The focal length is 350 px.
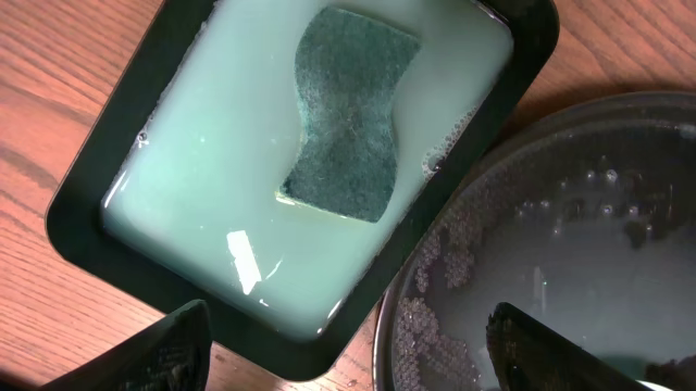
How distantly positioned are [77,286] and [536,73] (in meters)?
0.33

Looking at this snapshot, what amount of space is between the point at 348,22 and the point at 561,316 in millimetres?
251

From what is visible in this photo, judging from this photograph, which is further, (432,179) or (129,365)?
(432,179)

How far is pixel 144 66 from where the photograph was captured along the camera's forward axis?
0.632 ft

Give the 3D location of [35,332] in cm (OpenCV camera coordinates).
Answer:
(-22.1, 9.6, 24.5)

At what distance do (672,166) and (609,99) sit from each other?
0.236 feet

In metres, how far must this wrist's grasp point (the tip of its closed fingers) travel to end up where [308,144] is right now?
0.13

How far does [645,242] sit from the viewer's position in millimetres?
253

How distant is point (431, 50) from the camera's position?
0.23 metres

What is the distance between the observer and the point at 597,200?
0.807 ft

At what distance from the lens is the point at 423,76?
8.93 inches

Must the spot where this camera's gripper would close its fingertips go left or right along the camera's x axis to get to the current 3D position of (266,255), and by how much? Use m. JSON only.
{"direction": "left", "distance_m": 0.057}

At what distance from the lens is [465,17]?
22.3 centimetres

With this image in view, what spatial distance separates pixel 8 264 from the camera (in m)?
0.24

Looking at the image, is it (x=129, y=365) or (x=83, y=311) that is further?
(x=83, y=311)

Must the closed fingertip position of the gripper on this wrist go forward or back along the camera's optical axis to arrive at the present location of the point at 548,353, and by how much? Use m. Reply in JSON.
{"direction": "back", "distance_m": 0.026}

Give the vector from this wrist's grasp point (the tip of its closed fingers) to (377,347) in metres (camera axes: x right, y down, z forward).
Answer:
(0.020, 0.074, 0.157)

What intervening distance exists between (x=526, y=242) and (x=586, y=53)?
0.438ft

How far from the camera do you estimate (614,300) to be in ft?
0.85

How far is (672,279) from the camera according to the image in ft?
0.85

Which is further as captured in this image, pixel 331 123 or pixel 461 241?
pixel 461 241

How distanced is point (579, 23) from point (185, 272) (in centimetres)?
31.3

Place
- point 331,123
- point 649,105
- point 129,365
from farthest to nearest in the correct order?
point 649,105 → point 331,123 → point 129,365

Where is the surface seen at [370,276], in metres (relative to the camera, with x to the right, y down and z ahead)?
(0.013, 0.055, 0.243)

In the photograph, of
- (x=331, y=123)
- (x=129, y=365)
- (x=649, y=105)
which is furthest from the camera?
(x=649, y=105)

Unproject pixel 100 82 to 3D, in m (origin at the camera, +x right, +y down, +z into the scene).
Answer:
(-0.158, -0.072, 0.220)

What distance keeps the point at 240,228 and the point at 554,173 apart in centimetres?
21.6
